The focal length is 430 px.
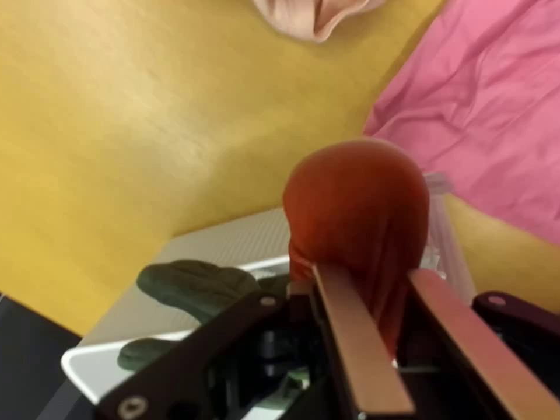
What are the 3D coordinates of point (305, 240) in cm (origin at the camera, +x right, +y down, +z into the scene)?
(0.9, 1.0, 14.1)

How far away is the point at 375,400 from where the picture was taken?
7.4 cm

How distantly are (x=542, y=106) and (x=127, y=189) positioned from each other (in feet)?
1.165

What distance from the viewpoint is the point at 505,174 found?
32.1 cm

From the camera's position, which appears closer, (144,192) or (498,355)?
(498,355)

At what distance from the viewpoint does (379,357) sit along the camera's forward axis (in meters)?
0.089

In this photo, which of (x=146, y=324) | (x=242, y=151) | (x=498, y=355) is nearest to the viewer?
(x=498, y=355)

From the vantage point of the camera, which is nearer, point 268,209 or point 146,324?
point 146,324

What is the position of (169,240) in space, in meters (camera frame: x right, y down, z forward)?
(-0.113, 0.031, 0.437)

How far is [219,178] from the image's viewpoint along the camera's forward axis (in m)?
0.385

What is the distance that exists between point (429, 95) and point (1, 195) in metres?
0.449

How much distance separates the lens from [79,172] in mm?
424

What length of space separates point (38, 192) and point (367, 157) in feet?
1.393

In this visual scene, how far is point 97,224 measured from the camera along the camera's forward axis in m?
0.455

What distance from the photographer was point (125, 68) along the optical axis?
352mm

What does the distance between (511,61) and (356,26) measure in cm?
10.0

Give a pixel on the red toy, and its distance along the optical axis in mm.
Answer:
[357,204], 132 mm

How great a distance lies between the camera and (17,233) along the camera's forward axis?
496 millimetres
